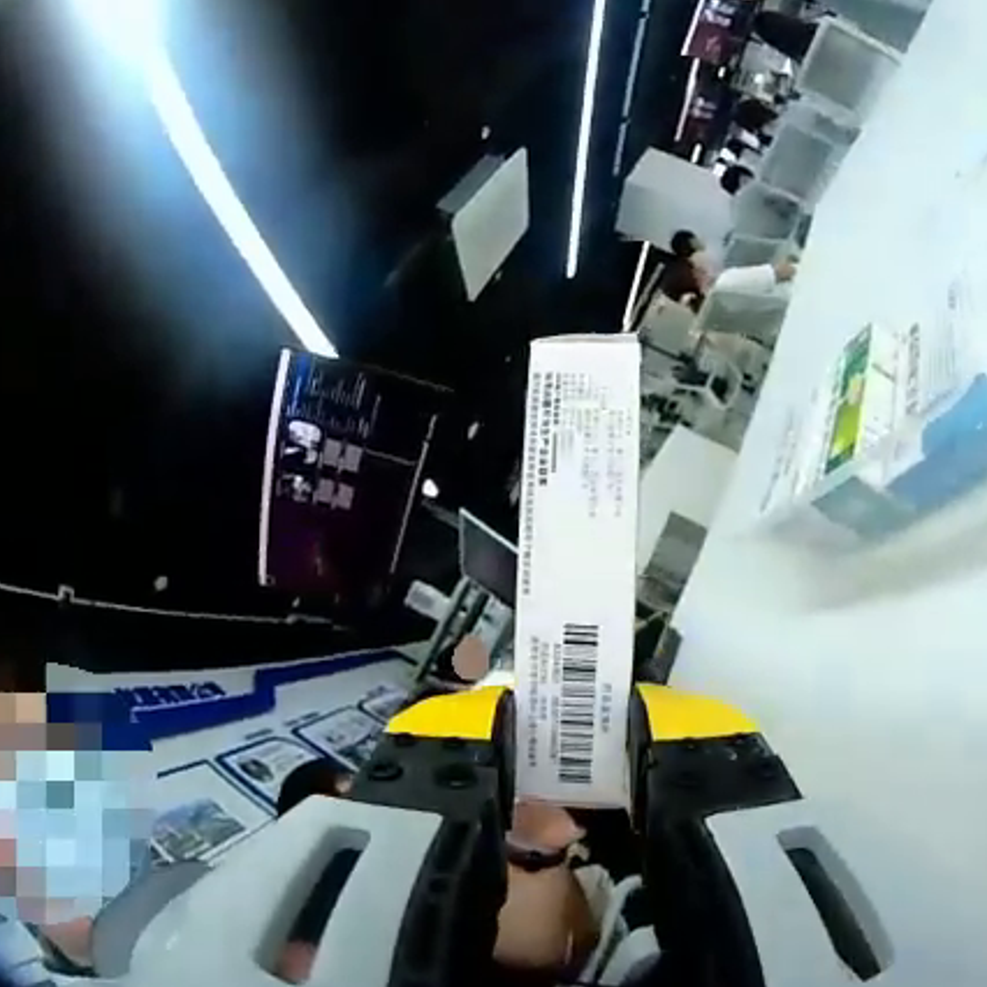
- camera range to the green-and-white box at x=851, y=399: 0.266 m
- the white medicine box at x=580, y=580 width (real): 0.028 m
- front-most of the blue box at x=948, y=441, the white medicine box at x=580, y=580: the white medicine box
